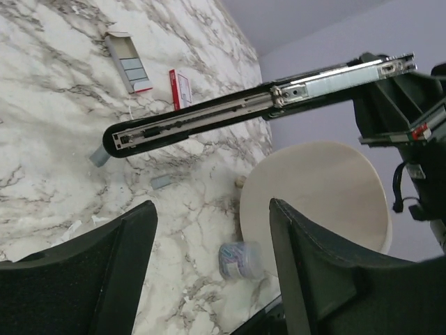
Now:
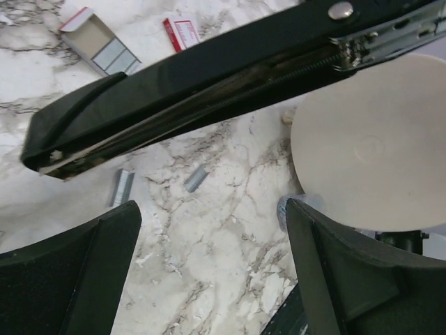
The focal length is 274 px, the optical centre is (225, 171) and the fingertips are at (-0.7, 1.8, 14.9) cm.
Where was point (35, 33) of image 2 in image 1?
[89, 27]
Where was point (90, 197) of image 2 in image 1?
[78, 142]
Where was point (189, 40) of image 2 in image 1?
[184, 89]
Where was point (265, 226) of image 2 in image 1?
[206, 260]
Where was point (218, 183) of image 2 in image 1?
[177, 198]
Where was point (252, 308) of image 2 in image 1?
out of view
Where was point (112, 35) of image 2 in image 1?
[136, 55]
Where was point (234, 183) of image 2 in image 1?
[189, 206]
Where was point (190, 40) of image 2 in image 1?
[184, 89]
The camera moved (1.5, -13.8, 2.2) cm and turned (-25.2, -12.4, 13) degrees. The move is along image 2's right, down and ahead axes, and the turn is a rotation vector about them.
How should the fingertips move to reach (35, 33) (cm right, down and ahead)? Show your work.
In image 1: (89, 27)
Lens distortion: small
Corrected for the turn = (89, 27) rotated by (25.2, 12.4, -13) degrees = (70, -110)
Parallax in y = -110 - 33 = -143 px
Pixels from centre = -110 - 171 = -281 px
Depth = (focal length × move down - pixels from centre × move ahead) / parallax = (274 × (-13.8) - (-281) × 2.2) / (-143) = (-3781.2 - (-618.2)) / (-143) = -3163 / (-143) = 22.1 cm
Right of the camera ≈ -15.5 cm
Down from the camera ≈ -11.2 cm
Offset = (right, down, depth) - fingertips = (-15.5, -11.2, 22.1) - (-0.7, 1.8, 14.9) = (-14.8, -13.0, 7.2) cm
Between the fingers? no
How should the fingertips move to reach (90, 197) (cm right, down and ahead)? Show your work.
In image 1: (78, 142)
Lens distortion: small
Corrected for the turn = (78, 142) rotated by (25.2, 12.4, -13) degrees = (118, 46)
Parallax in y = 46 - 197 = -151 px
Pixels from centre = 46 - 171 = -125 px
Depth = (focal length × move down - pixels from centre × move ahead) / parallax = (274 × (-13.8) - (-125) × 2.2) / (-151) = (-3781.2 - (-275)) / (-151) = -3506.2 / (-151) = 23.2 cm
Right of the camera = (x - centre x) × depth / focal length = (90 - 225) × 23.2 / 274 = -11.4 cm
Down from the camera = (y - centre y) × depth / focal length = (197 - 171) × 23.2 / 274 = 2.2 cm
Offset = (right, down, depth) - fingertips = (-11.4, 2.2, 23.2) - (-0.7, 1.8, 14.9) = (-10.7, 0.4, 8.3) cm
Between the fingers? no
